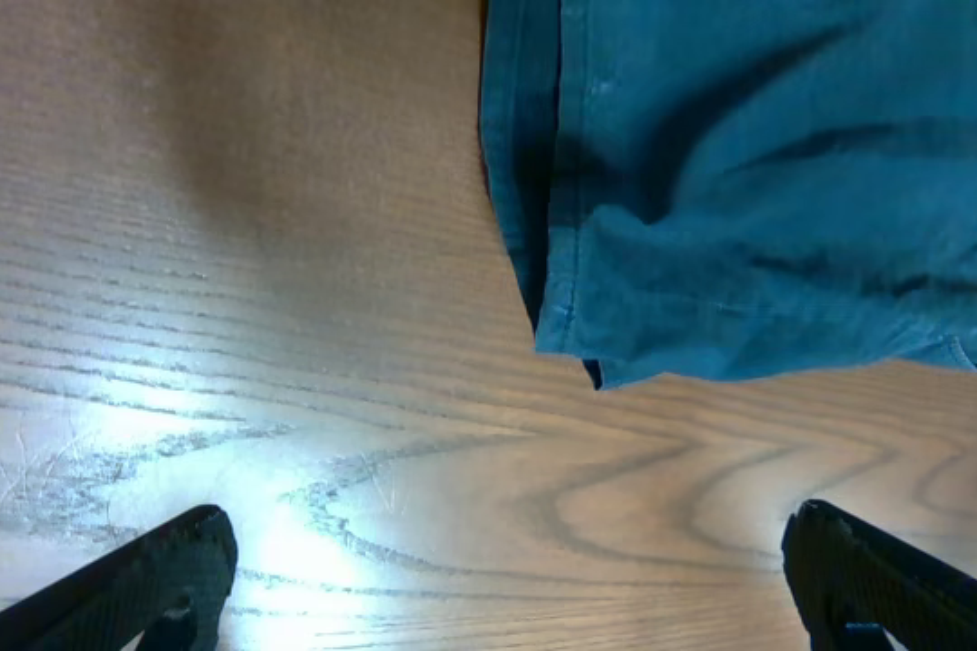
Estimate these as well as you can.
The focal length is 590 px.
Approach-axis distance from fingertips to the cloth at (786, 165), please. (in centimetres)
Around 23.8 cm
Give the horizontal offset in the image from the fingertips to the cloth. (in centimetres)
Right: 14.2 cm
How far above or below the gripper's pointing line is the cloth in the wrist camera image, in centimetres?
Up: 1.4 cm
